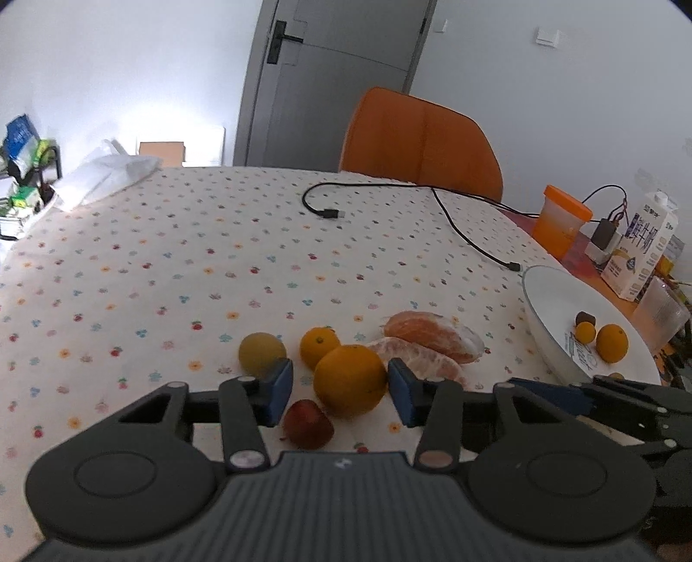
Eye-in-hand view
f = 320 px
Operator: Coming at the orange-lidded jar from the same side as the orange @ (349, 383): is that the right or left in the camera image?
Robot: Left.
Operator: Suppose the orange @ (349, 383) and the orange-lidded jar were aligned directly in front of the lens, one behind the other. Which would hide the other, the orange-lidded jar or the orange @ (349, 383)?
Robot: The orange.
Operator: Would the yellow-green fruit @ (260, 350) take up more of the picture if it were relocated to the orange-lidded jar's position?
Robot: No.
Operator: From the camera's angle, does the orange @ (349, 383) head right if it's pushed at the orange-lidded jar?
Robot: Yes.
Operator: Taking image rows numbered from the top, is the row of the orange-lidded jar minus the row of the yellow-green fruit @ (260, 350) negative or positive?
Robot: Negative.
